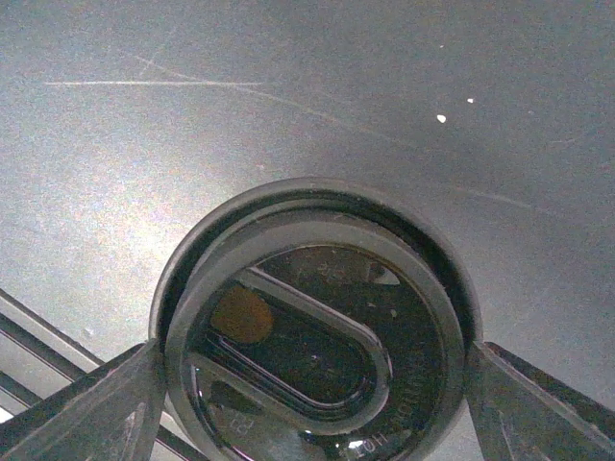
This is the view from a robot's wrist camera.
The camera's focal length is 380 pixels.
> In the gripper frame, how far must I translate up or down so I'm aligned with the black lidded coffee cup seen at <317, 336>? [m] Roughly is fine. Use signs: + is up.
0.01
